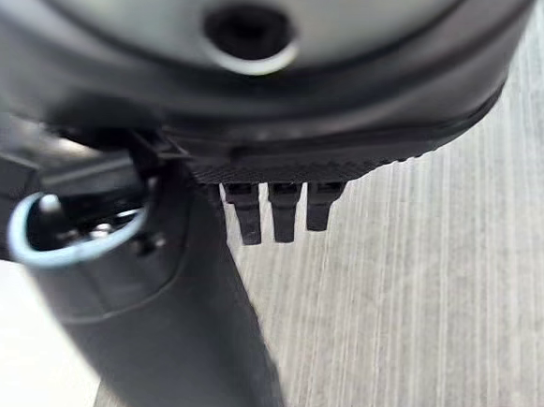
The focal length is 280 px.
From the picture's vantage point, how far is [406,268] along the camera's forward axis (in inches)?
23.94

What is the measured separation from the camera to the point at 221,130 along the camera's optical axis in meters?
0.06

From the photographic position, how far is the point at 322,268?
689mm

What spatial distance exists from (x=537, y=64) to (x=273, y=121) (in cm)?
91.1

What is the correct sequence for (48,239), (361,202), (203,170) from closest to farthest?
(48,239)
(203,170)
(361,202)

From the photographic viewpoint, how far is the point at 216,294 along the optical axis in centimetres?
5.9

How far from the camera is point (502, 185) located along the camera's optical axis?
58.9 cm

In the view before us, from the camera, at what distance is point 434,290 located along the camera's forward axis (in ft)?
1.87

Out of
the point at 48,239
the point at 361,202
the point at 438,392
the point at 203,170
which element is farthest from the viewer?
the point at 361,202

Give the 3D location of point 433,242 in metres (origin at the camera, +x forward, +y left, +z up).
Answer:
(0.605, -0.350, -0.086)

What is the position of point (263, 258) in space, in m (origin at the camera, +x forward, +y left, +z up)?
(0.773, 0.023, -0.152)

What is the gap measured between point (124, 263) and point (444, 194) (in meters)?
0.72

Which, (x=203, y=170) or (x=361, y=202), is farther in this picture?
(x=361, y=202)

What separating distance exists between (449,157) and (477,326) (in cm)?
36.6

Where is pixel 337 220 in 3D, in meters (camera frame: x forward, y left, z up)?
(0.719, -0.168, -0.043)

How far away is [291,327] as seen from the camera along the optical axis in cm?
67.1

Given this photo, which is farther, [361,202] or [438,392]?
[361,202]

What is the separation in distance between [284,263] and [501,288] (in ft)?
1.51

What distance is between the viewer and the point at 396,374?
0.55 metres

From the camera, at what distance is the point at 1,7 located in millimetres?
37

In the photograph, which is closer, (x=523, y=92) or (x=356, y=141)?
(x=356, y=141)

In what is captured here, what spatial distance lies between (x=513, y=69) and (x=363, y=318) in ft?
2.25
